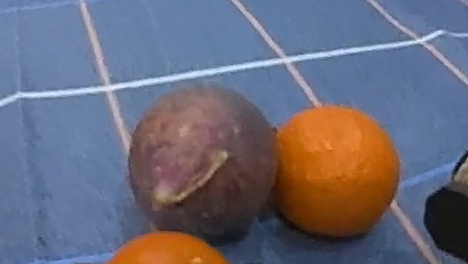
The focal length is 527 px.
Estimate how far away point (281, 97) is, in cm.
23.5
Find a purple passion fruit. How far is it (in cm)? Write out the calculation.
Position in the image: (202, 161)
Edges: (129, 145), (275, 177)
Apparent span = √((275 - 129)² + (177 - 145)²) = 149 px
Real span ≈ 4.5 cm
Depth = focal length × real span / apparent span = 527 × 4.5 / 149 = 15.9 cm
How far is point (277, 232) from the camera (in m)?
0.178
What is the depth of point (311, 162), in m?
0.163
